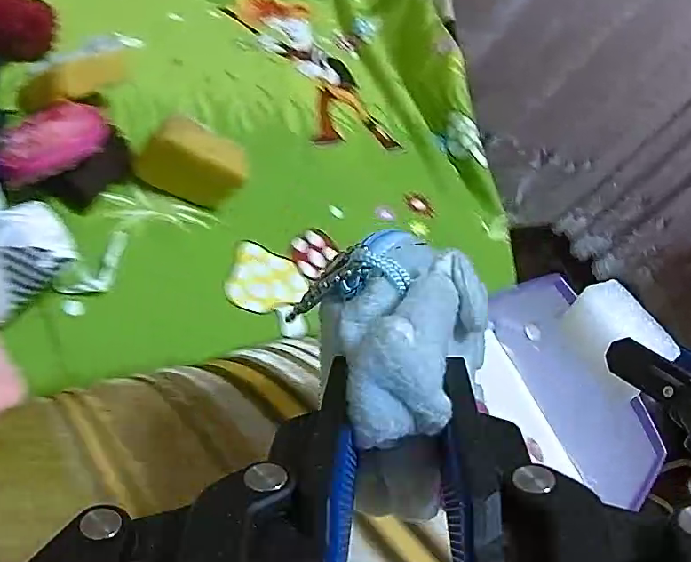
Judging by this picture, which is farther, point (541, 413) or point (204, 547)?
point (541, 413)

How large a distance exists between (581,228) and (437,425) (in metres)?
1.980

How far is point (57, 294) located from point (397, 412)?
24.1 centimetres

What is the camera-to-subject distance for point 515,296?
518mm

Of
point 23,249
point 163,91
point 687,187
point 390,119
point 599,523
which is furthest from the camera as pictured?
point 687,187

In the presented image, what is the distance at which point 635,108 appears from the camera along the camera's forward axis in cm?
113.7

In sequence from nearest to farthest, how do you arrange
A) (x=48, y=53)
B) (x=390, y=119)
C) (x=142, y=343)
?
(x=142, y=343)
(x=48, y=53)
(x=390, y=119)

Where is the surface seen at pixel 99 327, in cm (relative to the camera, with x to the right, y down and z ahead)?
(-13.6, 2.8, 28.2)

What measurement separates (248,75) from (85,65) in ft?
0.652

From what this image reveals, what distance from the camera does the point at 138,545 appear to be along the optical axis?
2.86 inches

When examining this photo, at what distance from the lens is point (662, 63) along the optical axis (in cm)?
100.9

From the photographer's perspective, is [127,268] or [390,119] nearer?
[127,268]

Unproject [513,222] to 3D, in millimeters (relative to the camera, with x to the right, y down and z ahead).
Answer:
(506, -171, 1592)

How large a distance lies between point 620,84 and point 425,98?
0.720m

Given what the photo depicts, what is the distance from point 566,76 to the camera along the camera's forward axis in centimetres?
99.9

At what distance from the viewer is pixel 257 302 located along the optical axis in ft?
1.156

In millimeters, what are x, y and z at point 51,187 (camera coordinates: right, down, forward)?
(-182, -53, 299)

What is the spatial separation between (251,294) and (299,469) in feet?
0.884

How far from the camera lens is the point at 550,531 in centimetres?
6.8

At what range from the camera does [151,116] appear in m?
0.386

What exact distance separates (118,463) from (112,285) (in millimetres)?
143

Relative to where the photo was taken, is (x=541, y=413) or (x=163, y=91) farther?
(x=541, y=413)

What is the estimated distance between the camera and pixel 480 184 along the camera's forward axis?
1.899 ft
